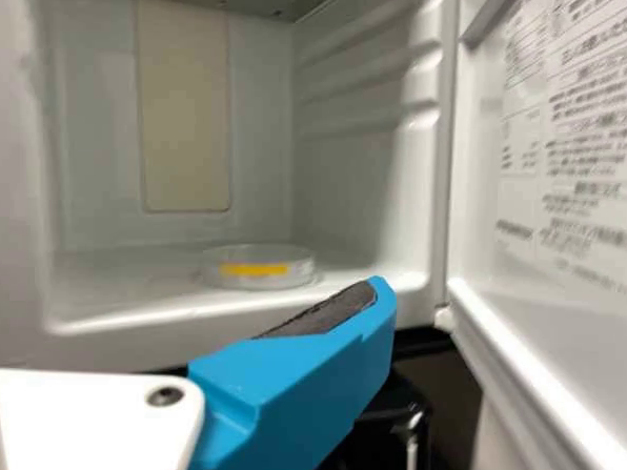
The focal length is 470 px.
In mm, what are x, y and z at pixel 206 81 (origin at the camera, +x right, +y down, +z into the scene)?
(-118, -169, 523)

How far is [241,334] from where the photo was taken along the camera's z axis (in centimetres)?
30.3

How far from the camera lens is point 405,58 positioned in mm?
363

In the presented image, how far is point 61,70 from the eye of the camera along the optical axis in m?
0.476

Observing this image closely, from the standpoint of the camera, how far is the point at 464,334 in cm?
32.2

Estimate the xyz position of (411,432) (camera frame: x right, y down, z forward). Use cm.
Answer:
(6.5, 13.1, 31.6)

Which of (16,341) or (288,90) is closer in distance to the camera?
(16,341)

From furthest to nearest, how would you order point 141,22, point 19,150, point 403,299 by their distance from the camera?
point 141,22 > point 403,299 > point 19,150

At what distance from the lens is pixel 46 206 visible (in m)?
0.260

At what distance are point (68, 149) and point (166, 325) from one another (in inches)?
11.56

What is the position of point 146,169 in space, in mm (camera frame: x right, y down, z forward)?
(-180, -71, 513)

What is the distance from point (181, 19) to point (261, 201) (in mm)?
213

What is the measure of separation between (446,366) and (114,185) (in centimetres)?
37.5

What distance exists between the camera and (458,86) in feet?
1.117

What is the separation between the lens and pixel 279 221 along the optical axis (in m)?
0.575

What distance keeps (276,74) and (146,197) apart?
0.202 metres

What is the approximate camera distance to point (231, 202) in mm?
554

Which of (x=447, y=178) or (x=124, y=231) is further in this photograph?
(x=124, y=231)

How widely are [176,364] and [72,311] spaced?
7.0 centimetres

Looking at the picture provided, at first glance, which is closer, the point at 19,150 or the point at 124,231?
the point at 19,150

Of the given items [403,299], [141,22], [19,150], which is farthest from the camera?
[141,22]

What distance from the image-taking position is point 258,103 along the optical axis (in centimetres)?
54.7

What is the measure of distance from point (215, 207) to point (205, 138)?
0.259ft
